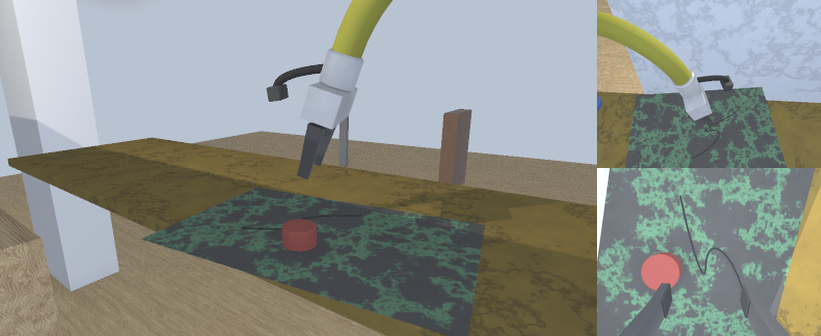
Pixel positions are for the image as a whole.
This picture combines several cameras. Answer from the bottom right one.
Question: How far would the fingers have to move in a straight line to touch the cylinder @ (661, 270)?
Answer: around 0.099m

